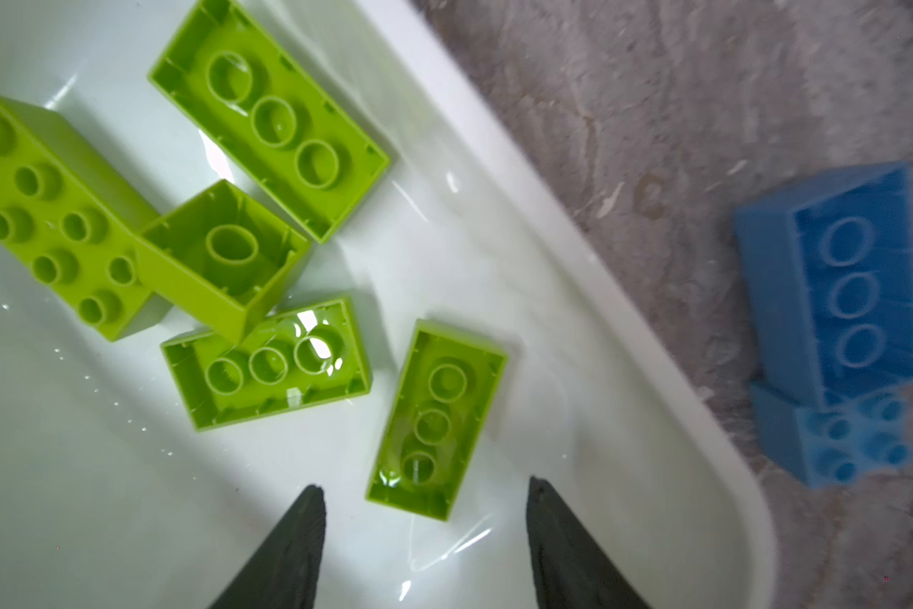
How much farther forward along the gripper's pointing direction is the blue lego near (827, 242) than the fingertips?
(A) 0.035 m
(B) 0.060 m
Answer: A
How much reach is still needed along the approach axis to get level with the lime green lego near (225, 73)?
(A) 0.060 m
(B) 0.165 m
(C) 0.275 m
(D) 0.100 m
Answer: A
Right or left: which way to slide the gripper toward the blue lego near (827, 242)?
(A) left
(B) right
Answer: B
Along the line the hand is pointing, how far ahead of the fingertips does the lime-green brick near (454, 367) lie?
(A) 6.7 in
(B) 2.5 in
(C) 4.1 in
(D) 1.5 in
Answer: D
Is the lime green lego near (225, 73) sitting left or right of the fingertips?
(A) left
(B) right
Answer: A
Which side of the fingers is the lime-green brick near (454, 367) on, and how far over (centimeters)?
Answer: right: 1.3 cm
